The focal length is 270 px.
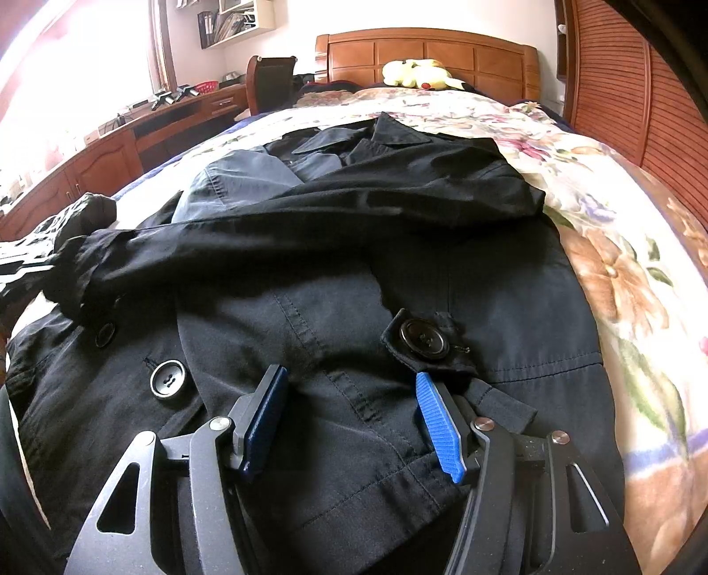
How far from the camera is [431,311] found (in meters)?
0.137

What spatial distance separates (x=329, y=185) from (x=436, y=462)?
0.175 m

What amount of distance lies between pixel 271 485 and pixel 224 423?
0.101 ft

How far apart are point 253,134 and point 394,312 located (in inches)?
32.00

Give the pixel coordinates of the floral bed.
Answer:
(620,273)

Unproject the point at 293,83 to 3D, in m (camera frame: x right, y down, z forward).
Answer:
(-0.358, -1.241, 1.170)

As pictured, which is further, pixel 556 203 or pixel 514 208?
pixel 556 203

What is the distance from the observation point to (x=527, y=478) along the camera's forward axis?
0.173ft

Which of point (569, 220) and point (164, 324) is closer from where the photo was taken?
point (164, 324)

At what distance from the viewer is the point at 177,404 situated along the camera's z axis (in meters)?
0.097

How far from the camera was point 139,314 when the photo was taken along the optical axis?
13.0 centimetres

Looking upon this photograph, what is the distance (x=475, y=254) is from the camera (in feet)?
0.540

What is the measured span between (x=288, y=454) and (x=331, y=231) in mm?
117

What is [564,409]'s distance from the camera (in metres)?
0.087

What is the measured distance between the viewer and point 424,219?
0.165 m

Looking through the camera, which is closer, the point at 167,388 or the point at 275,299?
the point at 167,388

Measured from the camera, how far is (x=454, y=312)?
136 mm

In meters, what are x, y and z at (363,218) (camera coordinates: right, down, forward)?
(0.004, -0.049, 0.156)
